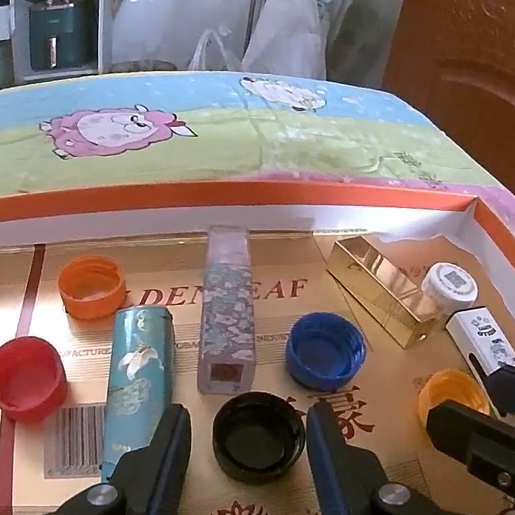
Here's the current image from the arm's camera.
Bucketing x into two bins where bin 0 is the right half, which does the teal tin at pixel x=137, y=377 fall in, column 0 or column 1?
=> column 1
Between the teal tin at pixel x=137, y=377 and the image centre, which has the smaller pixel x-coordinate, the centre or the object?
=> the object
In OpenGL-style texture coordinates with v = 0 at the bottom of the image, which has the greater v, the black cap at pixel x=259, y=438 or the blue cap at pixel x=325, y=351?
=> the blue cap
To carry the red cap at pixel x=26, y=380 over to the black cap at pixel x=259, y=438, should the arm head toward the left side of the frame?
=> no
Rotating the image by a half turn, which half holds the orange cap at pixel x=91, y=286, right or left?
=> right
